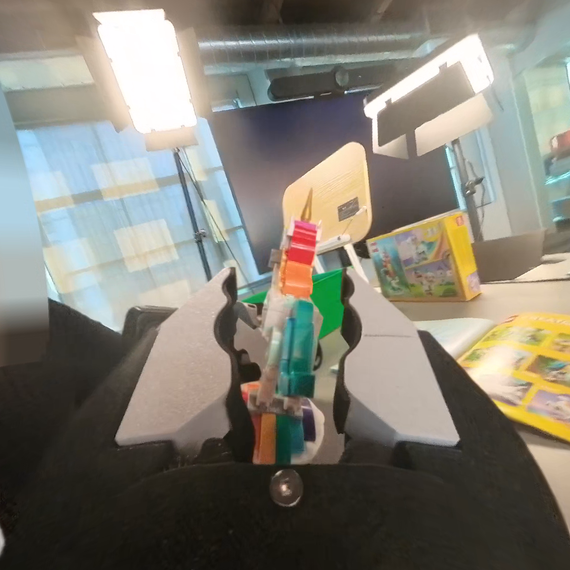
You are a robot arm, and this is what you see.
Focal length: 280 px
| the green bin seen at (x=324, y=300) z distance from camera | 0.52 metres |
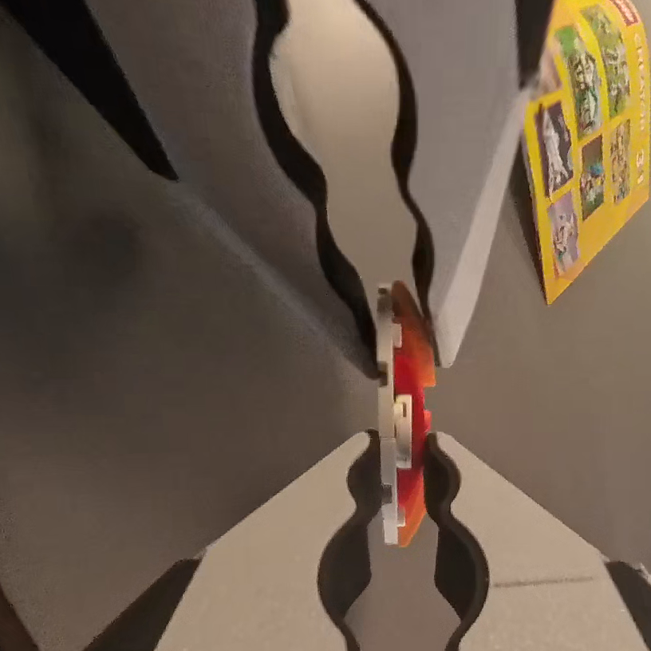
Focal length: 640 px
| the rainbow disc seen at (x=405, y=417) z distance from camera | 0.13 metres |
